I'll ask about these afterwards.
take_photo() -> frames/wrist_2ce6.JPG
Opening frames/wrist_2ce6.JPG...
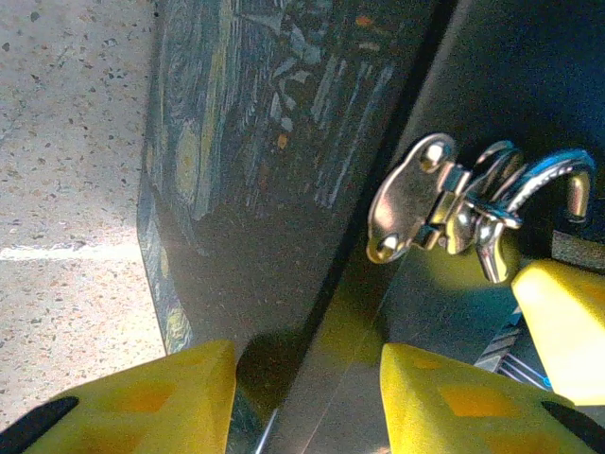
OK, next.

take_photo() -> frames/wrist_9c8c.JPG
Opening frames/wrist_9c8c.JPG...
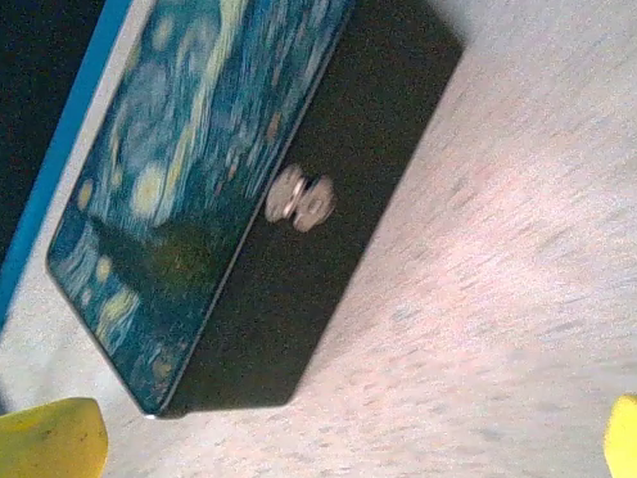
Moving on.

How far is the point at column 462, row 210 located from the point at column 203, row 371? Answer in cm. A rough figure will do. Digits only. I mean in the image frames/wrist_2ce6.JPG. 6
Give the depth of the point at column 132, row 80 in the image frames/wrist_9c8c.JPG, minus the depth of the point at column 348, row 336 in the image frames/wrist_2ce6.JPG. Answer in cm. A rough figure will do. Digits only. 24
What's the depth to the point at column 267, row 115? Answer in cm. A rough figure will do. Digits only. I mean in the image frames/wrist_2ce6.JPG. 9
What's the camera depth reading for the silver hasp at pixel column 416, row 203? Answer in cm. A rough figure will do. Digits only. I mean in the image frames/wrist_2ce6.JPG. 7
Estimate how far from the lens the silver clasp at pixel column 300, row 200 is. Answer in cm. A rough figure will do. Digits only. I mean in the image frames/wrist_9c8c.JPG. 23
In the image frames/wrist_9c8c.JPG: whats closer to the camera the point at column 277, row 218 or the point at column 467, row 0 point at column 277, row 218
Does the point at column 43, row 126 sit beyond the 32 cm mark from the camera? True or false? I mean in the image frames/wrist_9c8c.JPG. True.
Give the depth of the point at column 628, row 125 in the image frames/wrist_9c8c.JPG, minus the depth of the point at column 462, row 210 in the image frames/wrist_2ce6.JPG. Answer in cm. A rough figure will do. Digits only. 13
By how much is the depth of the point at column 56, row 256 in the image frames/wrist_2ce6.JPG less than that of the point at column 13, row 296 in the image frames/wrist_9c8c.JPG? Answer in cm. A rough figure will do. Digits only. 42
